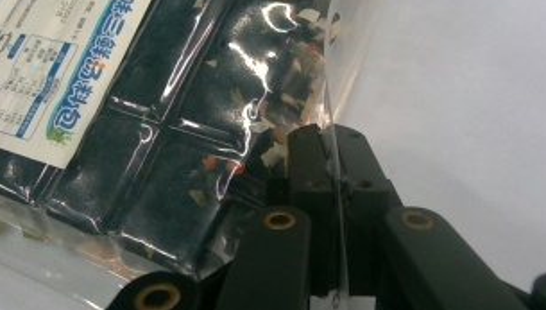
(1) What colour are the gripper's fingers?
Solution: Black
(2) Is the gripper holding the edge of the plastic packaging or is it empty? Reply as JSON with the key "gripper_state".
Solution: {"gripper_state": "holding the edge of the plastic packaging"}
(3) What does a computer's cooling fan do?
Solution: It moves air through the computer to carry heat away from its parts.
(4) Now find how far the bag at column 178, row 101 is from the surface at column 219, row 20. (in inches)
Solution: 1.2 inches
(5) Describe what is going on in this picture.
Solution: A robotic gripper has its jaws around the edge of a clear plastic package. Inside are dark sheets with moulded sections, small dried flakes and a printed label with Chinese writing. The package rests on a plain, pale surface.
